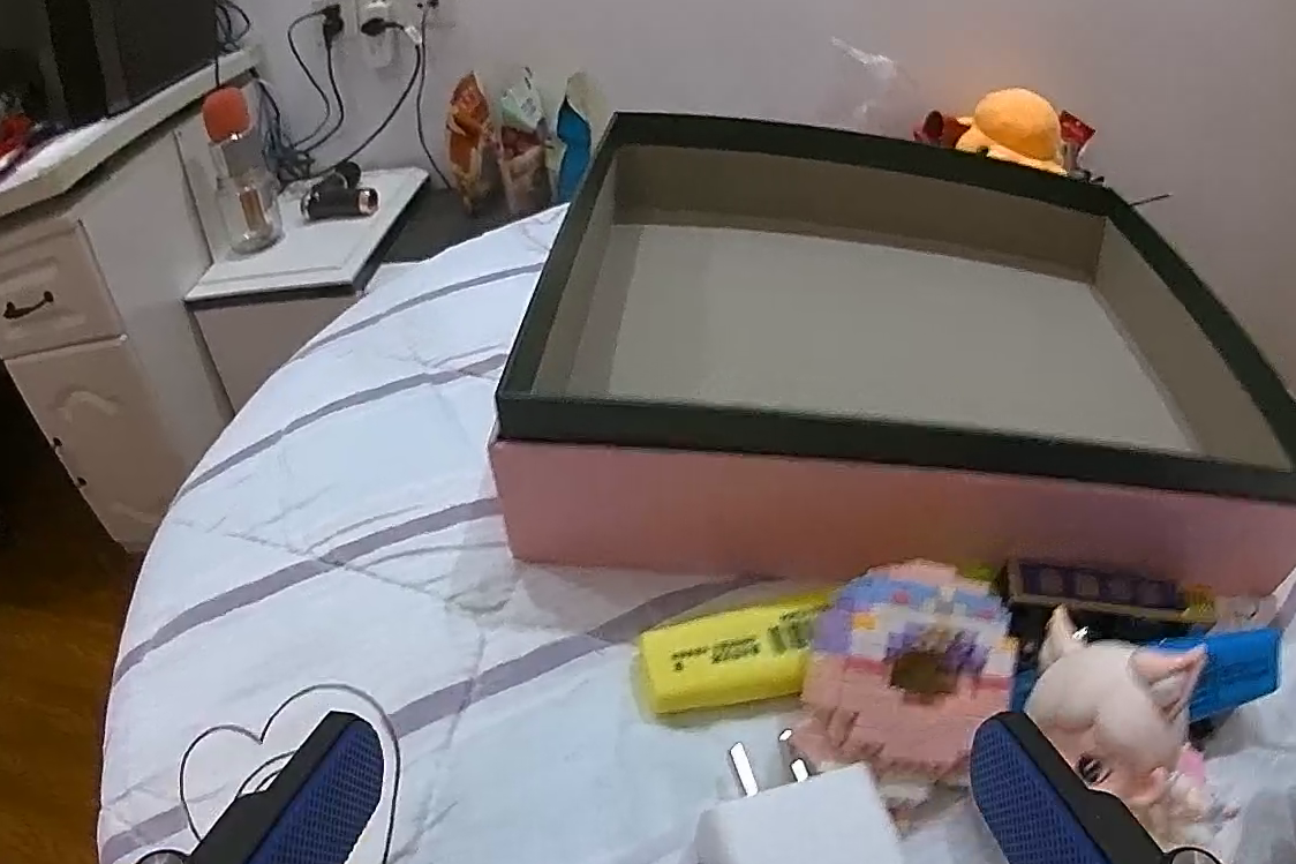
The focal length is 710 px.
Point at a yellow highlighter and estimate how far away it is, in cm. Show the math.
Position in the image: (735, 656)
Edges: (730, 610), (750, 701)
Apparent size = sqrt((750 - 730)**2 + (701 - 610)**2) = 93 px
True size ~ 2.4 cm
Depth = focal length * true size / apparent size = 710 * 2.4 / 93 = 18.3 cm
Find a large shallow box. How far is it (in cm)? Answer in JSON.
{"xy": [824, 354], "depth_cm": 27.7}
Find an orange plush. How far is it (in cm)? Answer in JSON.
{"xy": [1010, 125], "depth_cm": 87.2}
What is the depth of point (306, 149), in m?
1.046
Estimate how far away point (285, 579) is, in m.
0.194
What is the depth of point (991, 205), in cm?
33.6
